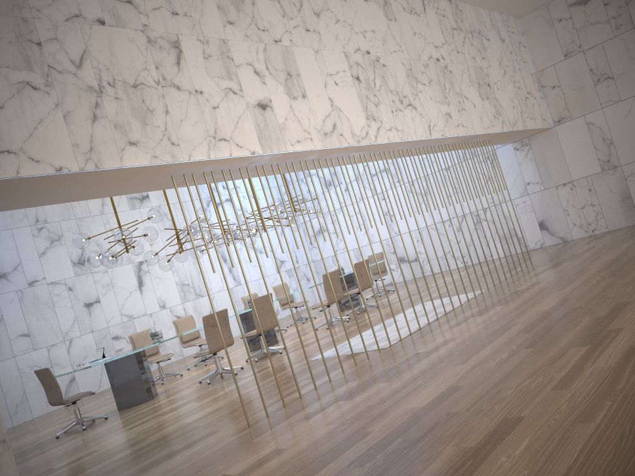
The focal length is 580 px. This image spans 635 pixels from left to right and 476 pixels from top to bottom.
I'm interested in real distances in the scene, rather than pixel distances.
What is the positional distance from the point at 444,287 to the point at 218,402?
5.98 m

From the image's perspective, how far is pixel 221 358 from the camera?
448 inches

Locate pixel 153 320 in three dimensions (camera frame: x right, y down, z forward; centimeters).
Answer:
(-384, 194, 1354)

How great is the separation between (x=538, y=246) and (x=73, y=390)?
10.6m

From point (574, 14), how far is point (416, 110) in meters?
5.96

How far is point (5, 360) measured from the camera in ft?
36.4

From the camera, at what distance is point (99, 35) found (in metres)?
4.92

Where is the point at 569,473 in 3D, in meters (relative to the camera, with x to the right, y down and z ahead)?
(1.17, 1.09, 2.70)

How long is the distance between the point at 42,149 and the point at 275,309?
1239 centimetres

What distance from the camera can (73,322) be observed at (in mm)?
12196

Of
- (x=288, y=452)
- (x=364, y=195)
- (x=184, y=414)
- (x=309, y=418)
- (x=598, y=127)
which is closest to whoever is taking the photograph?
(x=288, y=452)

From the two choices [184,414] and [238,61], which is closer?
[238,61]

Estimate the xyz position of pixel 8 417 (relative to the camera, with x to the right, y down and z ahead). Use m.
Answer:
(-5.80, 3.39, 10.87)

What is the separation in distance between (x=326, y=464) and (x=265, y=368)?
15.8ft

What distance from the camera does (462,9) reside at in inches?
420

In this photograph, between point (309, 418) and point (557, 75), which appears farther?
point (557, 75)

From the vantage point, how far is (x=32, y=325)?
11.6 m

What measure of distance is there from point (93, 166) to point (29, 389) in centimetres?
847

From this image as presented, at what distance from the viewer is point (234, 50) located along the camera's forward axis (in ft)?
19.9

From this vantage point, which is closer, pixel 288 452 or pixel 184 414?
pixel 288 452

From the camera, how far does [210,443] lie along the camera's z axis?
523 centimetres

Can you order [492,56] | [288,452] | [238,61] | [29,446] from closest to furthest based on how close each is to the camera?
[288,452] → [238,61] → [29,446] → [492,56]

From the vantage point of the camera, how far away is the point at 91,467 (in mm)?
5755
